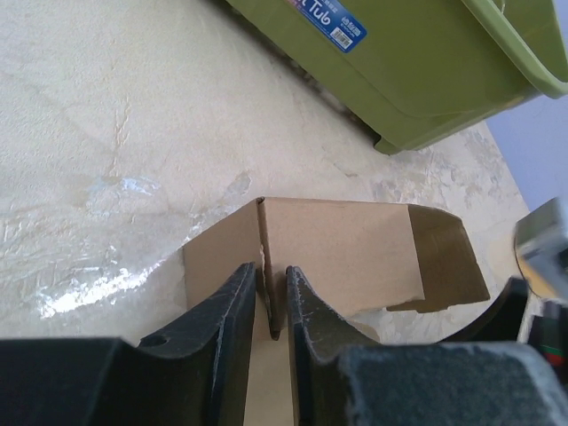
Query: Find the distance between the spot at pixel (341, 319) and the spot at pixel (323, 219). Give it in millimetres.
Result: 88
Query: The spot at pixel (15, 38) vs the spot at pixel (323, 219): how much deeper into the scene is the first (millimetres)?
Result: 40
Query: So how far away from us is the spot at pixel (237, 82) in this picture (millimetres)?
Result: 306
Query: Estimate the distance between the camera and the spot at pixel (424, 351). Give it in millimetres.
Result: 33
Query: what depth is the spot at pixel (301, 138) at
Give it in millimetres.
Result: 331
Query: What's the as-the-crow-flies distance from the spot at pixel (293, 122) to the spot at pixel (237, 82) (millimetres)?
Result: 63
